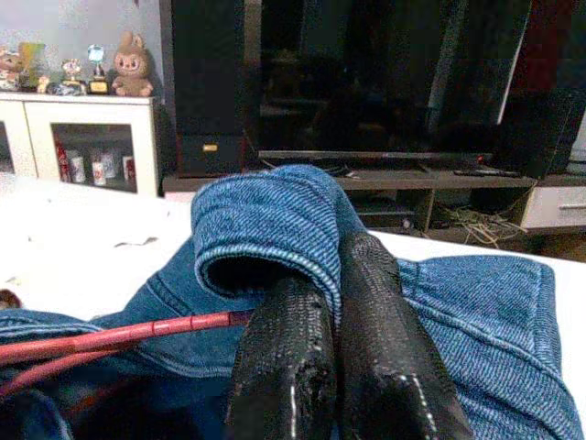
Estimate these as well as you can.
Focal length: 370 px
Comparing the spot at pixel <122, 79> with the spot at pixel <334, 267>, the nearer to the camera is the spot at pixel <334, 267>.
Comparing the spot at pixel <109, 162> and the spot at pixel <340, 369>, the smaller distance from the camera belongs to the spot at pixel <340, 369>.
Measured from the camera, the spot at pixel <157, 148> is 50.0 in away.
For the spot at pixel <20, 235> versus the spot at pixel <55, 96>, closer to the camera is the spot at pixel <20, 235>.
